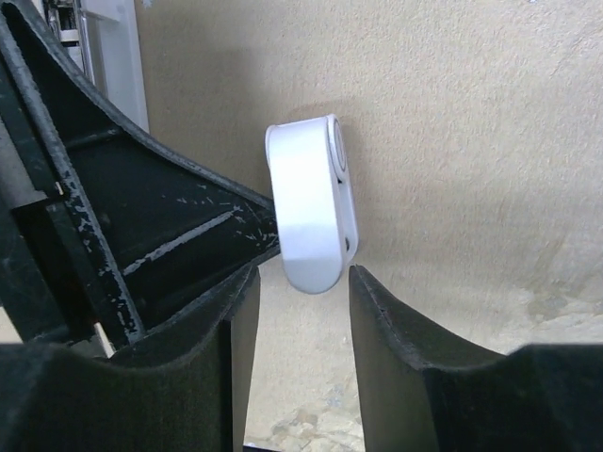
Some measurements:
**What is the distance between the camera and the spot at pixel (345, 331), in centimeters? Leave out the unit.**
19.9

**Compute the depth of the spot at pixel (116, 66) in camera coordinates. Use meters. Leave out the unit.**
0.174

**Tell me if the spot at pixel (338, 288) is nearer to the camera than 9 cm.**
No

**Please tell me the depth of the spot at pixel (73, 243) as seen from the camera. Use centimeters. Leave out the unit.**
11.0

